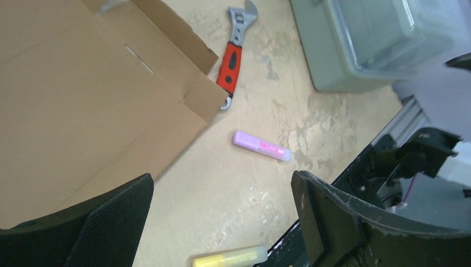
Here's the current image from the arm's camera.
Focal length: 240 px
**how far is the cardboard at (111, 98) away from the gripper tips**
27.0 cm

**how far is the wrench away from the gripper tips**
41.7 cm

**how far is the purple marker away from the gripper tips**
25.2 cm

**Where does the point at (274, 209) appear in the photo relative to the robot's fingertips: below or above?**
below

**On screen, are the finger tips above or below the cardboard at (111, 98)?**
below

